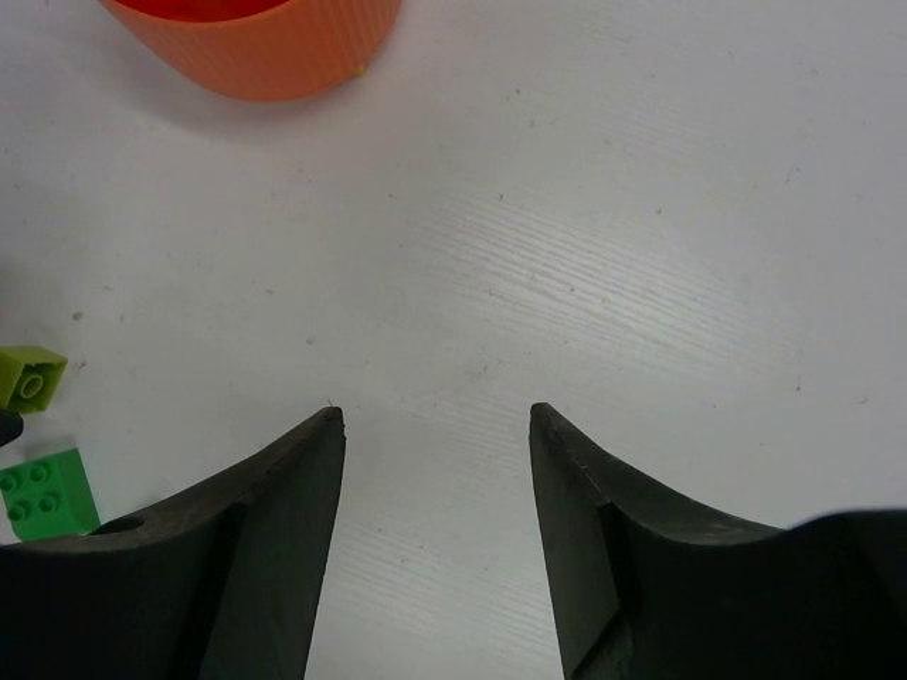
To move the orange dish near [260, 50] toward the frame edge it is already nearest, should the wrist yaw left or right? -> Right
If the gripper moved left, as seen from its wrist camera, would that carry it toward the green brick near [30, 369]? -> Yes
